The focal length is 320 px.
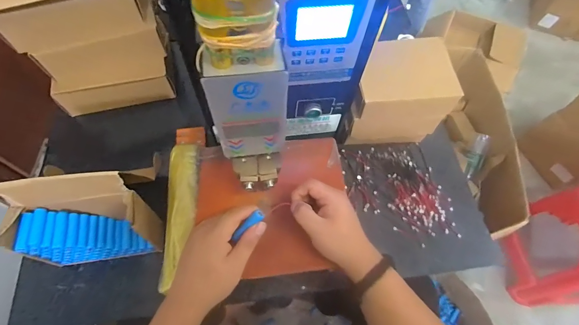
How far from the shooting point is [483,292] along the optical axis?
113.7cm

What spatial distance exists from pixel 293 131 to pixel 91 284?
41.1 centimetres

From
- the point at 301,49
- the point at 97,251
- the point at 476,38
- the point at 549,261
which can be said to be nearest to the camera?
the point at 301,49

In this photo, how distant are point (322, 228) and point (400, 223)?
0.847 feet

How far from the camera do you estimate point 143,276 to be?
20.12 inches

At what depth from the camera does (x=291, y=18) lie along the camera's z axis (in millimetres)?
346

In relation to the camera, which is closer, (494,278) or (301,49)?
(301,49)

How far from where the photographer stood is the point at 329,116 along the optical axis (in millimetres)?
540

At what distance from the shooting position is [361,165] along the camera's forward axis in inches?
24.09

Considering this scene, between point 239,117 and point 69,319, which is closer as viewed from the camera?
point 239,117

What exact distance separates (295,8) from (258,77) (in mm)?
129

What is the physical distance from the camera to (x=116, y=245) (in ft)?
1.612

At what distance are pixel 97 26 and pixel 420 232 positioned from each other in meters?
0.647

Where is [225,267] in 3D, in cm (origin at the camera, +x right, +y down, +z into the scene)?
(-7.3, 12.0, 35.9)

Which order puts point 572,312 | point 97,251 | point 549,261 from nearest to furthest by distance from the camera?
point 97,251 → point 572,312 → point 549,261

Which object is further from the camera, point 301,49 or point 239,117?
point 301,49

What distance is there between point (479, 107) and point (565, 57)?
1.125m

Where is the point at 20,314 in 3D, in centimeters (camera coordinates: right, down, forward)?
(-40.2, 22.7, 47.3)

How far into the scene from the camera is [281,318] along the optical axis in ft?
3.568

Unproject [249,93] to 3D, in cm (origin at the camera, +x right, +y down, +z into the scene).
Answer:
(-3.3, -5.8, 26.6)

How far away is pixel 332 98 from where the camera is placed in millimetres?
493

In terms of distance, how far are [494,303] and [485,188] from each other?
435 millimetres

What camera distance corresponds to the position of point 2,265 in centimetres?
68.1
